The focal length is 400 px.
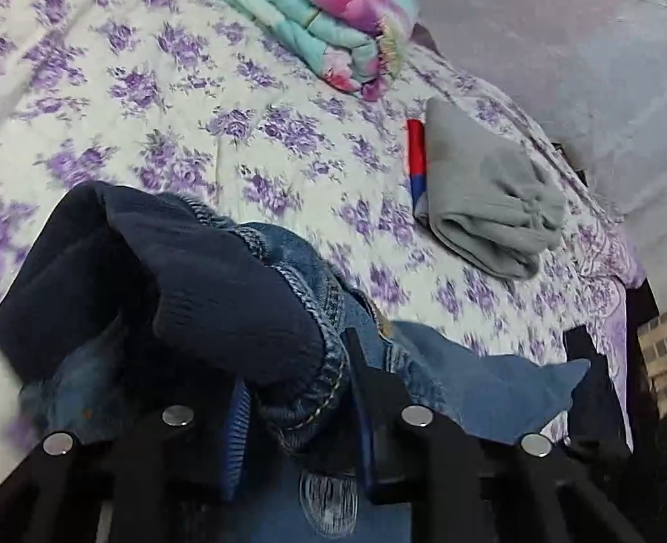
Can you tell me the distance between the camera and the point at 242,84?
355mm

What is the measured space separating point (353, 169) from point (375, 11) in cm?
23.4

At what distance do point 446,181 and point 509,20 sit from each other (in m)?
0.575

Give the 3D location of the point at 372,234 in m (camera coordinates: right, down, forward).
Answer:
(0.039, -0.036, 0.386)

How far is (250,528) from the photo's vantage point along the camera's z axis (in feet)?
0.556

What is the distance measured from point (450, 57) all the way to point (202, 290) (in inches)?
36.02

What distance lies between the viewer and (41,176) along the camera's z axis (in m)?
0.187

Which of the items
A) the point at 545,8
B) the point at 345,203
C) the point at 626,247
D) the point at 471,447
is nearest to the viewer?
the point at 471,447

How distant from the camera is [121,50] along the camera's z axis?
0.888ft

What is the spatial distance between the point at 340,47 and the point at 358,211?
0.245 meters

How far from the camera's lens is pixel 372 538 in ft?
0.692

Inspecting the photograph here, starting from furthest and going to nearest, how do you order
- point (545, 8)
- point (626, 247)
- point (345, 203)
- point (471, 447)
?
1. point (626, 247)
2. point (545, 8)
3. point (345, 203)
4. point (471, 447)

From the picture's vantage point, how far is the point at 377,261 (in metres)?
0.380

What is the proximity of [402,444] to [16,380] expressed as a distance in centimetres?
17.3

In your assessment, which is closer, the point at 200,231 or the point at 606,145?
the point at 200,231

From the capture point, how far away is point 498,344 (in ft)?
1.537

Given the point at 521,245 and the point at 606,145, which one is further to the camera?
the point at 606,145

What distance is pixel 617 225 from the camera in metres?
0.950

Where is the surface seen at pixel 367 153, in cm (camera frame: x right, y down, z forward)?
(4.0, -13.3, 43.5)

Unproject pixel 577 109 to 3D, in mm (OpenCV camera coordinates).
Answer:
(602, -373, 767)

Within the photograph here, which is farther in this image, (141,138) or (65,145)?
(141,138)

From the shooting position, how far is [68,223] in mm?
124

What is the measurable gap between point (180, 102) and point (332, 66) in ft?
0.778
